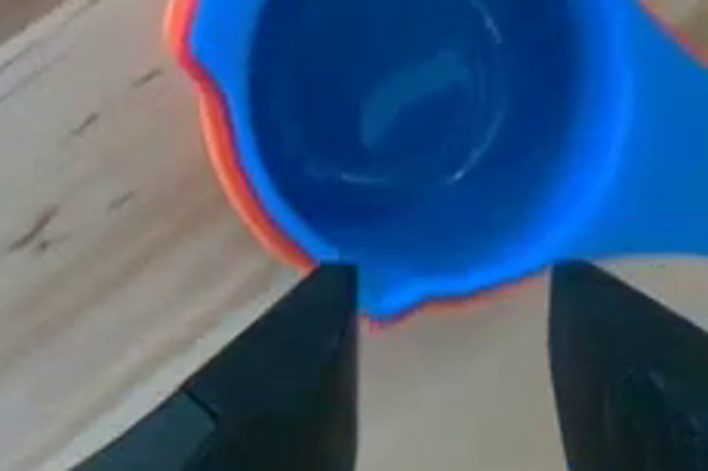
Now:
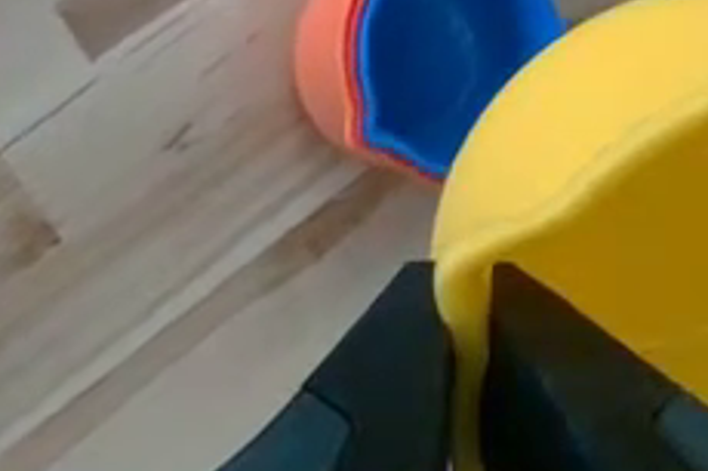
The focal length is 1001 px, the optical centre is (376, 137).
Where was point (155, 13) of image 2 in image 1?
out of view
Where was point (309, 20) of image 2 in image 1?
hidden
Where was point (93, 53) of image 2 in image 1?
out of view
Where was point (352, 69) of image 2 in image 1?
[224, 148]
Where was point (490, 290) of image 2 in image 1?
on the gripper
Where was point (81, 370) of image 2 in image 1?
out of view
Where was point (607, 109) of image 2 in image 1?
moved
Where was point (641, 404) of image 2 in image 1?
on the gripper
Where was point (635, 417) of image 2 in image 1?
on the gripper
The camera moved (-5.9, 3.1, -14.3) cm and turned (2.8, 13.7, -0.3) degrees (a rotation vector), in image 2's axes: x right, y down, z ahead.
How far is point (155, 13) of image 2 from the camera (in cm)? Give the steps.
In image 1: out of view, so can't triangulate
Depth by eye ≈ 33.4 cm
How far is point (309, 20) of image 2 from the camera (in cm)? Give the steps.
In image 1: hidden, so can't triangulate
Depth by eye ≈ 33.4 cm
